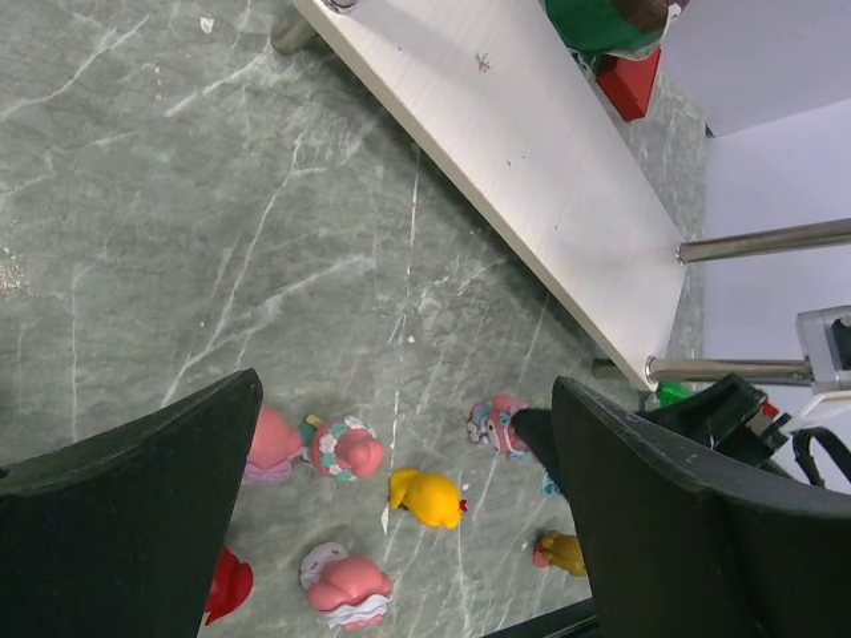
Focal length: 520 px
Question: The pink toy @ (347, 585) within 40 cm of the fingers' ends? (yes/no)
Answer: Yes.

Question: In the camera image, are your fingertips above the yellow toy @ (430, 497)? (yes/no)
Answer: Yes.

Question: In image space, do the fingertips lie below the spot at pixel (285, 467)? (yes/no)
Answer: No.

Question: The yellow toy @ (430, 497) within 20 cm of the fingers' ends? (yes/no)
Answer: No.

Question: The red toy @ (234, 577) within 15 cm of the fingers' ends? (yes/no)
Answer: No.

